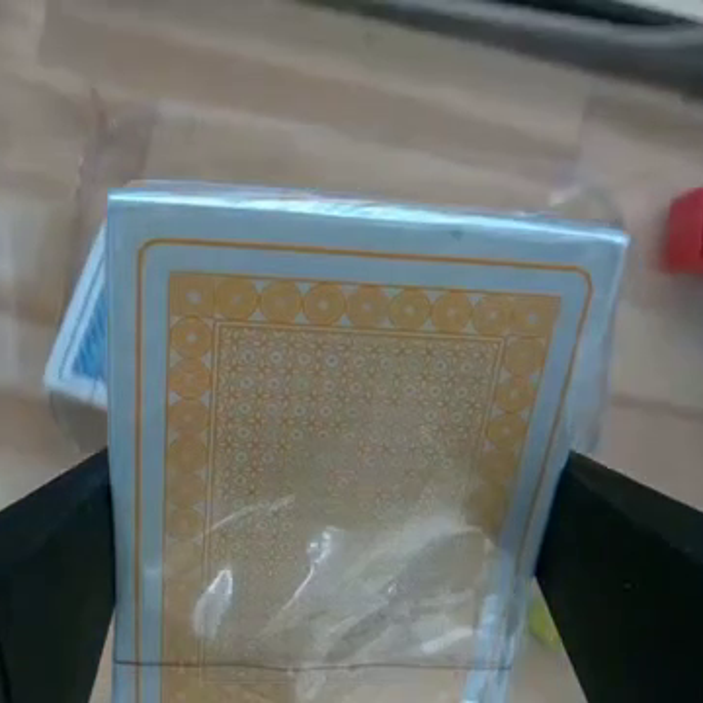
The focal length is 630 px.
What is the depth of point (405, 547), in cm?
9.7
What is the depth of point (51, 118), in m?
0.258
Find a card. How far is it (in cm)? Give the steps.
Pixel: (348, 334)
Opposite edges: (112, 442), (569, 442)
Span in pixels = 569 − 112 = 457 px
Actual span ≈ 6.6 cm
Depth = focal length × actual span / span in pixels = 630 × 6.6 / 457 = 9.1 cm
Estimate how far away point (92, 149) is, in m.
0.259
